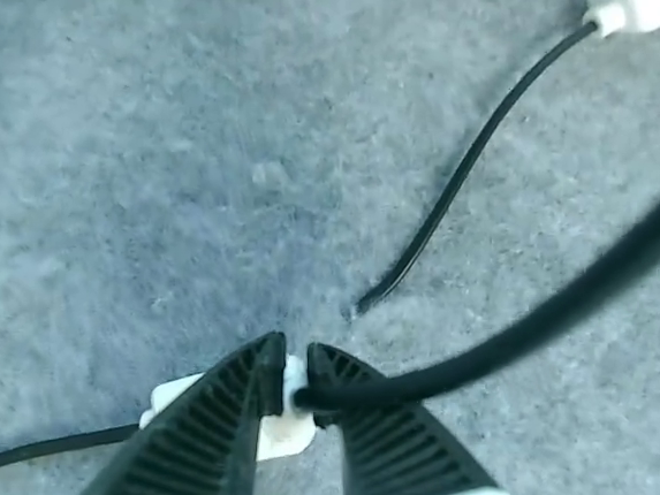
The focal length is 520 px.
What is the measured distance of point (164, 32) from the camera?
22.2cm

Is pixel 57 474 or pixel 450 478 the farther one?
pixel 57 474

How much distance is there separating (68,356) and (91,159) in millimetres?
79

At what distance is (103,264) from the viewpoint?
20.5 cm

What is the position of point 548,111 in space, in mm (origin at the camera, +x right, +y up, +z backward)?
(83, 52, -201)

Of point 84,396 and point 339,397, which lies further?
point 84,396

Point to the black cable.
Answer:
(509,330)

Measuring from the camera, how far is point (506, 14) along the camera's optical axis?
209mm

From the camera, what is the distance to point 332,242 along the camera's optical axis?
20.1cm

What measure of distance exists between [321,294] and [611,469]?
0.115m

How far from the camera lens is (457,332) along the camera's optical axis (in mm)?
190

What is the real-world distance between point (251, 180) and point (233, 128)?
2.4 centimetres

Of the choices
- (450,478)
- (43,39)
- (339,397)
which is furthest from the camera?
(43,39)

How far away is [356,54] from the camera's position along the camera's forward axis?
214 millimetres

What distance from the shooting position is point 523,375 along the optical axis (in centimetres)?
18.6

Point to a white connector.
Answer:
(286, 434)

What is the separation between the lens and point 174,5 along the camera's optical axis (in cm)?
22.4

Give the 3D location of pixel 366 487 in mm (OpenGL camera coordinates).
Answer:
(6, -39, -85)

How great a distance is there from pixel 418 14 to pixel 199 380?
172 millimetres
